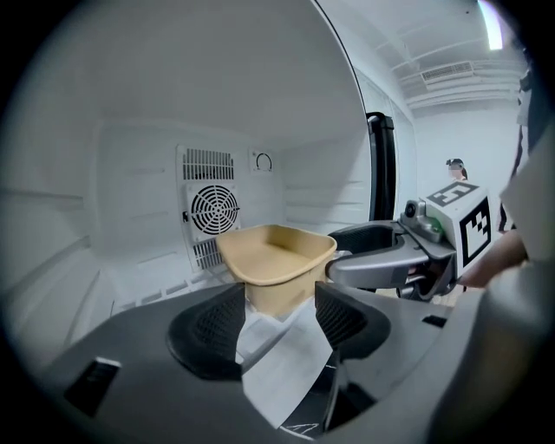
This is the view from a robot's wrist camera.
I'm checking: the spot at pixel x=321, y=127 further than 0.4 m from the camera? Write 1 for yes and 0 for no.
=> 0
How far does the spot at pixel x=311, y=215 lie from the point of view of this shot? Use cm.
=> Approximately 29.5 cm
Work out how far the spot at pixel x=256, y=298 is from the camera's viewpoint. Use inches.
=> Approximately 3.7 in
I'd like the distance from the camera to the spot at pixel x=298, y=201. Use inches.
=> Approximately 12.2 in
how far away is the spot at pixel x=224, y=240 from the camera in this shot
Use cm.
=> Approximately 15.1 cm
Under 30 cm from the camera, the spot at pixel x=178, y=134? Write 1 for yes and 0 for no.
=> 1
